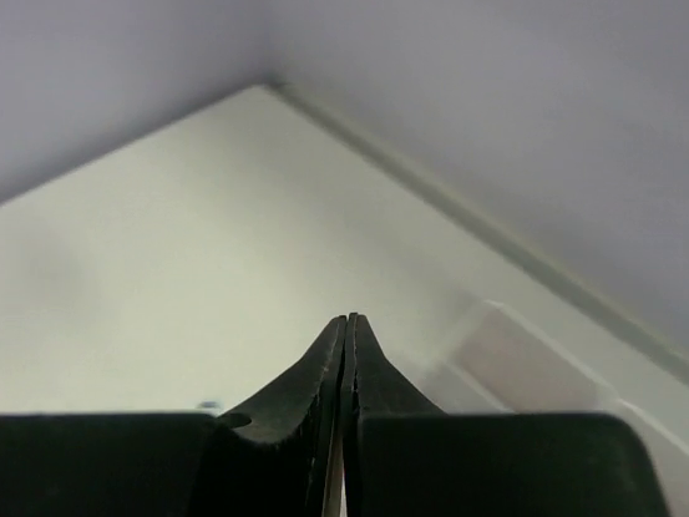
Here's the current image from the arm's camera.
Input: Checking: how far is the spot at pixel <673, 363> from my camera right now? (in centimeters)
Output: 46.1
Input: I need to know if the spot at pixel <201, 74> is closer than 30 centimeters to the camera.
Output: Nope
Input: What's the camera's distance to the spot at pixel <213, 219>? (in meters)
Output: 0.542
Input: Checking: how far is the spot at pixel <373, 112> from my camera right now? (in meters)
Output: 0.665
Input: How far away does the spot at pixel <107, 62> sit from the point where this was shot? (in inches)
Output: 22.0
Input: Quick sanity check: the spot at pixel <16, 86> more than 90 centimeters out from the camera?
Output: Nope
